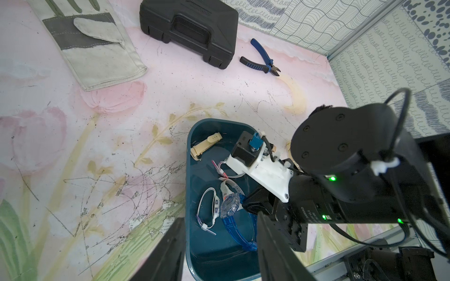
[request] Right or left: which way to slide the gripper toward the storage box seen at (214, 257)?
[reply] The storage box seen at (214, 257)? left.
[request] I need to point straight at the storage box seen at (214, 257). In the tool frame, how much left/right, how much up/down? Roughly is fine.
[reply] The gripper should go 0.01 meters to the left and 0.21 meters down.
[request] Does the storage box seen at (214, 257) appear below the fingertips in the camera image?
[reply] Yes.
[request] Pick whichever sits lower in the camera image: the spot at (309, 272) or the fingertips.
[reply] The spot at (309, 272) is lower in the camera image.
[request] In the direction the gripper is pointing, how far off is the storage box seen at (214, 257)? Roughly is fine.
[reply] Roughly 0.09 meters.
